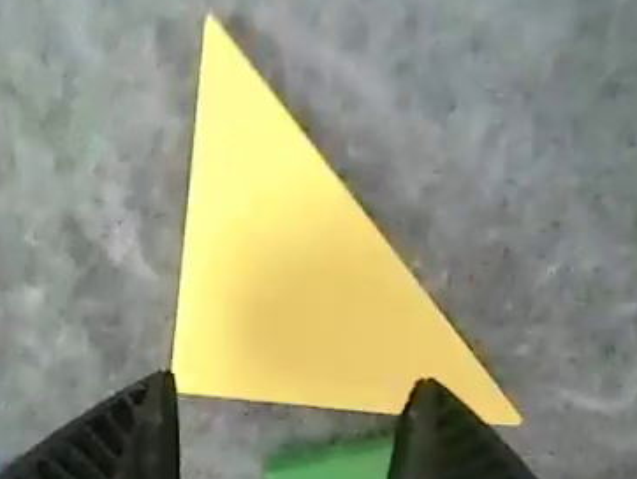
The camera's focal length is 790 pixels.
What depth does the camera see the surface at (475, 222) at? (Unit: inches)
Looks like 6.2 inches.
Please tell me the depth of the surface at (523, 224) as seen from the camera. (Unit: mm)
160 millimeters, roughly.
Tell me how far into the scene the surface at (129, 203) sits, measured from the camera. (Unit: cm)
That's 14.6 centimeters.
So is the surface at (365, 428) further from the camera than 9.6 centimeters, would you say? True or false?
true
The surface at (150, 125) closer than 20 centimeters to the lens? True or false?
true
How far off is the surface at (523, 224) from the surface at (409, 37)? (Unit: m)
Close to 0.042 meters.
